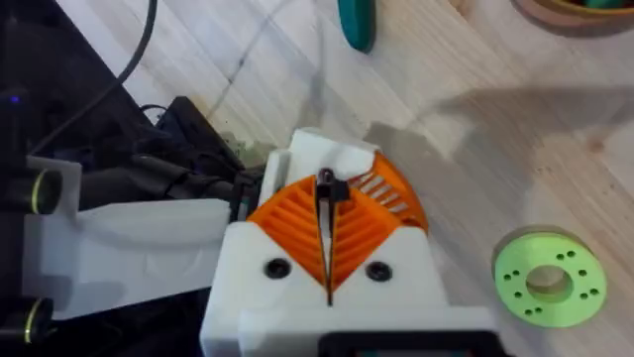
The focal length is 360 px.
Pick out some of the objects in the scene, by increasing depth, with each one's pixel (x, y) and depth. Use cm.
- brown bowl: [564, 17]; 25.9 cm
- green plastic ring: [582, 291]; 32.2 cm
- teal green handle: [358, 17]; 34.2 cm

